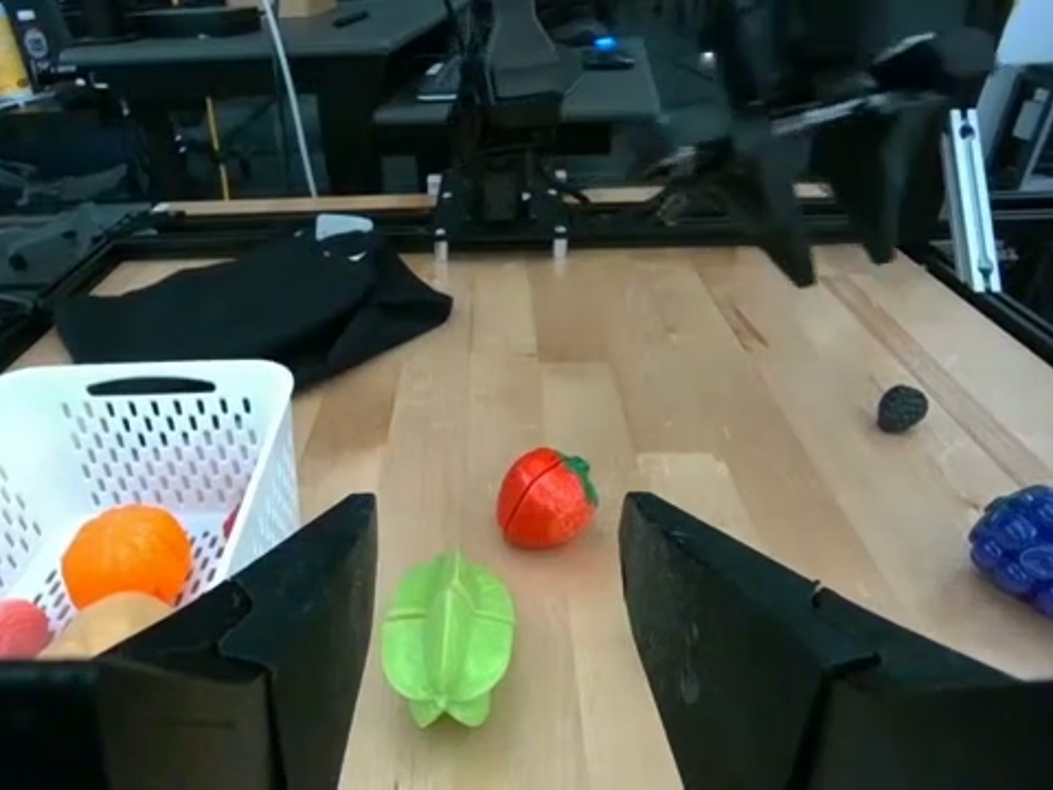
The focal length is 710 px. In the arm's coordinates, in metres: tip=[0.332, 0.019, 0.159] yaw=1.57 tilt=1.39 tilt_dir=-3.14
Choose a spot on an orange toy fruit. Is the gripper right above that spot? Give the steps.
Orange toy fruit: at (128, 556)
Going straight down, the gripper lands: below the picture
Offset right in the picture ≈ -0.144 m
Offset up in the picture ≈ 0.136 m
Picture right, in the arm's axes = (cos(yaw), sin(yaw)) = (cos(1.57), sin(1.57)) = (0.001, 1.000)
Picture up, in the arm's axes = (-sin(yaw), cos(yaw)) = (-1.000, 0.001)
Move = offset right × picture right + offset up × picture up = -0.144 × (0.001, 1.000) + 0.136 × (-1.000, 0.001) = (-0.136, -0.144) m
New position = tip + move = (0.332, 0.019) + (-0.136, -0.144) = (0.196, -0.125) m
Distance to move = √((-0.136)² + (-0.144)²) = 0.198 m
Lined up (within 0.02 m)? 0.198 ≥ 0.02, so no
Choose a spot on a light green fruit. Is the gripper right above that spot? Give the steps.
Light green fruit: at (448, 622)
Going straight down, the gripper lands: below the picture
Offset right in the picture ≈ -0.012 m
Offset up in the picture ≈ 0.096 m
Picture right, in the arm's axes = (cos(yaw), sin(yaw)) = (cos(1.57), sin(1.57)) = (0.001, 1.000)
Picture up, in the arm's axes = (-sin(yaw), cos(yaw)) = (-1.000, 0.001)
Move = offset right × picture right + offset up × picture up = -0.012 × (0.001, 1.000) + 0.096 × (-1.000, 0.001) = (-0.096, -0.012) m
New position = tip + move = (0.332, 0.019) + (-0.096, -0.012) = (0.236, 0.007) m
Distance to move = √((-0.096)² + (-0.012)²) = 0.097 m
Lined up (within 0.02 m)? 0.097 ≥ 0.02, so no
